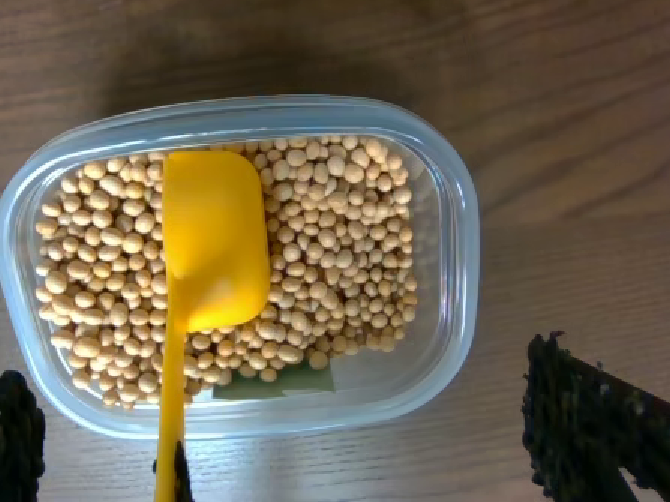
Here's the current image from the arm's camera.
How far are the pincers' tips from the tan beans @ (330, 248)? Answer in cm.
9.8 cm

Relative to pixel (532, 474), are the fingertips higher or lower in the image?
higher

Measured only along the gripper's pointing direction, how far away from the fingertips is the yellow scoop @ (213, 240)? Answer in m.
0.068 m

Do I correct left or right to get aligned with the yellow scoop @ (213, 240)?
left

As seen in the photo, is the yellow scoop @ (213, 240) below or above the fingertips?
above

